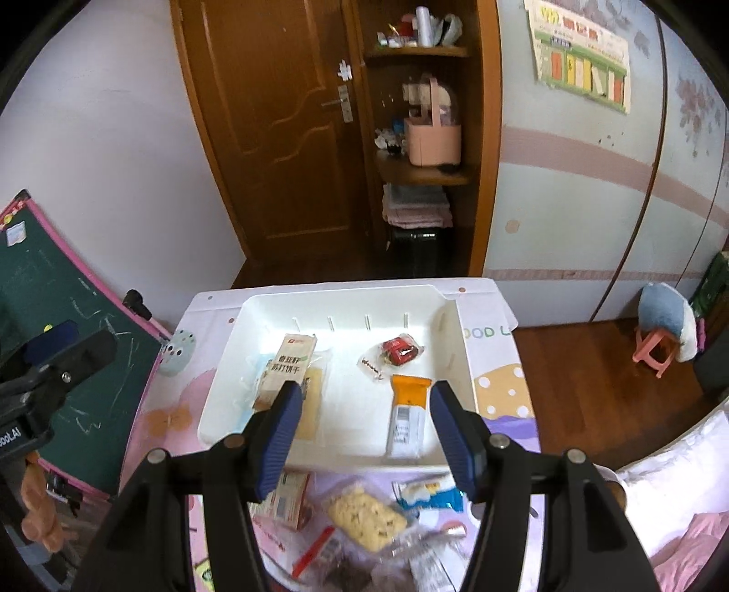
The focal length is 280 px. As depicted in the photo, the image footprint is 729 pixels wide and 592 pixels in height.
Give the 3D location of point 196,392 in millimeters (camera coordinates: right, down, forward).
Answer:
(-292, 136, 404)

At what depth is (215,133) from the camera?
1.098 metres

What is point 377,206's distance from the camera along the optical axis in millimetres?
1428

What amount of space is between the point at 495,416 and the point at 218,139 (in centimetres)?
165.2

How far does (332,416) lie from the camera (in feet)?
1.180

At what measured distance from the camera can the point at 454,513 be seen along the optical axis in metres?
0.252

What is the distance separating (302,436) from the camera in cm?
32.6

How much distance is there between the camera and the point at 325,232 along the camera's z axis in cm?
158.8

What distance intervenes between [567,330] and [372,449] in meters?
1.333

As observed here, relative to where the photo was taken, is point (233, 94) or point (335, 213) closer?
point (233, 94)

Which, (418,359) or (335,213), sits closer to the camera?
(418,359)

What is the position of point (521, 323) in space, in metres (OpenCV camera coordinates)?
(0.742, 0.046, 1.183)

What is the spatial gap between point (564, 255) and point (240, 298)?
1.110m

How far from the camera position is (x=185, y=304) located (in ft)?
3.738

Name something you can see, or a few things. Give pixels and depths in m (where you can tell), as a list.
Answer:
- blue cushion (660,308)
- white tray (228,378): 0.340 m
- clear-wrapped red snack (395,353)
- orange-and-white bar (408,413): 0.330 m
- beige cracker pack (288,364): 0.373 m

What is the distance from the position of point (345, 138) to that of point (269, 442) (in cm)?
141.9

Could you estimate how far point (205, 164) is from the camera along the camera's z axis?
3.878 feet

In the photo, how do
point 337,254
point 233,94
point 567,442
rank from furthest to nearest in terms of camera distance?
point 337,254 > point 233,94 > point 567,442
